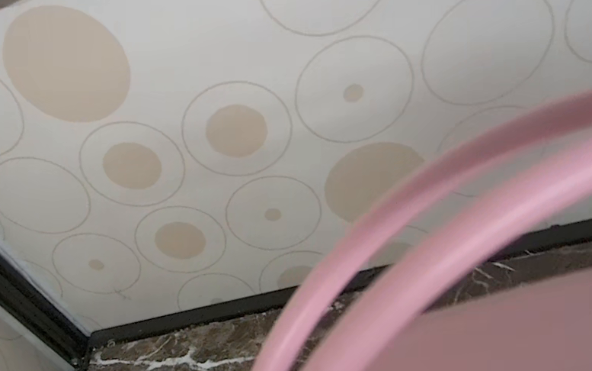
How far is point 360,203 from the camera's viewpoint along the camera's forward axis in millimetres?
556

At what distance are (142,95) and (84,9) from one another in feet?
0.28

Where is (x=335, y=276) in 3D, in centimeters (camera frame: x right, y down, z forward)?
(0.6, 1.4, 8.6)

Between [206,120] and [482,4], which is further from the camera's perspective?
[206,120]

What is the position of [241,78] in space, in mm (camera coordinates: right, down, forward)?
(-50, -86, 445)

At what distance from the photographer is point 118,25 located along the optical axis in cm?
40.2

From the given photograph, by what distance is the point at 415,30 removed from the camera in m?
0.43

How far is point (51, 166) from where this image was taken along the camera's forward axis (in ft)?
1.60

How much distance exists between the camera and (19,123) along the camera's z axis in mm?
453

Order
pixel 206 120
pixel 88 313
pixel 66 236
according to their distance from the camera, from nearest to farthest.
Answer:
1. pixel 206 120
2. pixel 66 236
3. pixel 88 313

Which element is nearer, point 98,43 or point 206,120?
point 98,43

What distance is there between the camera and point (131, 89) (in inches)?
17.37

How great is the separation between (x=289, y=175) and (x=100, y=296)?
0.984 ft

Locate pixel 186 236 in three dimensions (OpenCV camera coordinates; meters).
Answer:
(-0.127, 0.054, 0.568)

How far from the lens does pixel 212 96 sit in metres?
0.46

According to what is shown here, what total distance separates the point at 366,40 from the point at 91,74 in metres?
0.23

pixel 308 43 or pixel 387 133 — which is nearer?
pixel 308 43

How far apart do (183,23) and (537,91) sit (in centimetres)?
31.5

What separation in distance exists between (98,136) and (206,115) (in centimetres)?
10.5

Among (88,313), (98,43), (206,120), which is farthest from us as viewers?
(88,313)

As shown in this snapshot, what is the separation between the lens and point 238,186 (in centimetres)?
52.8

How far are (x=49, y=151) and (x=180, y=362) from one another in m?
0.27

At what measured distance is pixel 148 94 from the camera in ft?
1.46
